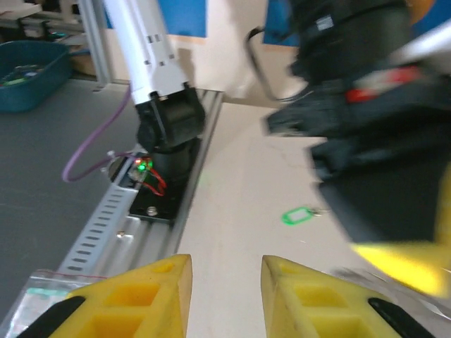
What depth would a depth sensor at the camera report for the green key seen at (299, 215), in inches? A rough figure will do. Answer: 16
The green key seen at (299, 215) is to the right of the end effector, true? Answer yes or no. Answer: Yes.
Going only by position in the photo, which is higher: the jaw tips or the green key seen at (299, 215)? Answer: The green key seen at (299, 215).
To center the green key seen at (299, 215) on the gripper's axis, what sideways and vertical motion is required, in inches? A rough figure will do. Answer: right by 4; down by 7
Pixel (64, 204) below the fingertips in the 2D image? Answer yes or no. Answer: No.
